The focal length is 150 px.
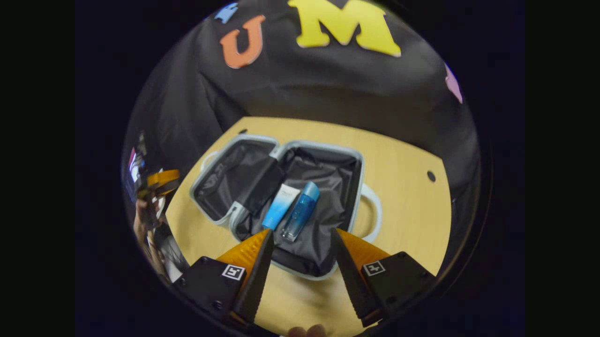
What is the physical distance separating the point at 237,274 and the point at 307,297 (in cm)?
31.7

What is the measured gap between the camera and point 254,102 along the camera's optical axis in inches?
22.86

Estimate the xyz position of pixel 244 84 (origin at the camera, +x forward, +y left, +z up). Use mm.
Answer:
(488, 218, 461)

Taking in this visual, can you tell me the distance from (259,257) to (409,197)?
1.405 ft

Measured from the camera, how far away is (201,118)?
0.596m

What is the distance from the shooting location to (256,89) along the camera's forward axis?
20.33 inches

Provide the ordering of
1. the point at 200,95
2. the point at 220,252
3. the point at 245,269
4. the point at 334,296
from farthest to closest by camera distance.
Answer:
the point at 200,95 > the point at 220,252 > the point at 334,296 > the point at 245,269

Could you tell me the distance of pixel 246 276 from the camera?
7.2cm

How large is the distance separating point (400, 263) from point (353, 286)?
33 millimetres

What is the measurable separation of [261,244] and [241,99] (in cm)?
68.3

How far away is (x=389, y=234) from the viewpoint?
31.0 cm

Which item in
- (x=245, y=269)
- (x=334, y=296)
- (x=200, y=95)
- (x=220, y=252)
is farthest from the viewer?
(x=200, y=95)

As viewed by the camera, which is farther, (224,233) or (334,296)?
(224,233)

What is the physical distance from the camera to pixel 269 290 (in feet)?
0.913

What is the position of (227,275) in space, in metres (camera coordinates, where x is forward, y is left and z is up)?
(0.064, 0.039, -0.059)

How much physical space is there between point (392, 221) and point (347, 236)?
0.291m

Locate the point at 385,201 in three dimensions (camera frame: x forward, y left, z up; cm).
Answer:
(36.4, -23.4, -5.9)

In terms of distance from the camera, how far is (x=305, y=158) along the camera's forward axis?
1.353ft

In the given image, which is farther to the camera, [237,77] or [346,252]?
[237,77]

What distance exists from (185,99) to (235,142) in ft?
1.447

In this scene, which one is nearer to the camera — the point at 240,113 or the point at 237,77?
the point at 237,77

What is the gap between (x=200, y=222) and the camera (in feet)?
1.387

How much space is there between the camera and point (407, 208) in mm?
336
